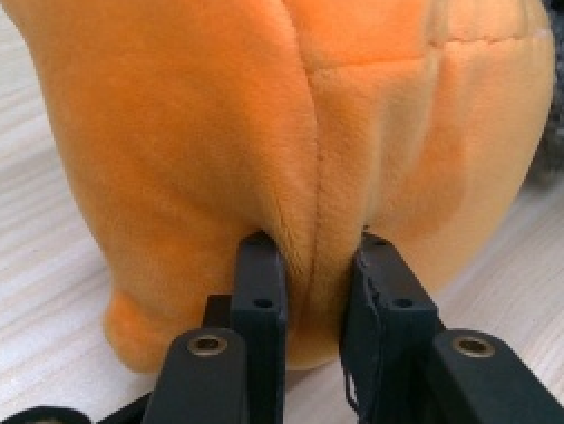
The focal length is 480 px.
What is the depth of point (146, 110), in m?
0.084
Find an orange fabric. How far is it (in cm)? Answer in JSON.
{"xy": [299, 108], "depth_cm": 7.8}
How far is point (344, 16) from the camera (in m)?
0.093
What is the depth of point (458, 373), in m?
0.065
